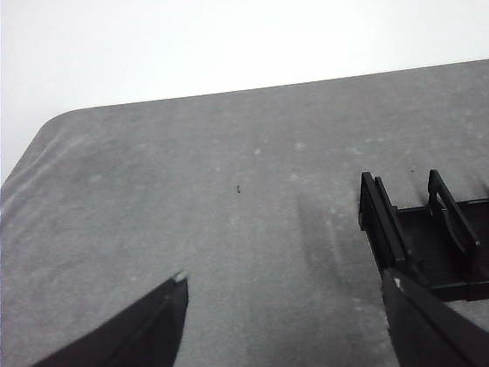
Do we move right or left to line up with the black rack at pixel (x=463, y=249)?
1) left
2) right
2
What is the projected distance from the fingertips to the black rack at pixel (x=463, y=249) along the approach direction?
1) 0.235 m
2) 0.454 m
1
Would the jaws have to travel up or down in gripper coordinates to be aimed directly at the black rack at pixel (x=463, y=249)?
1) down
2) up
1
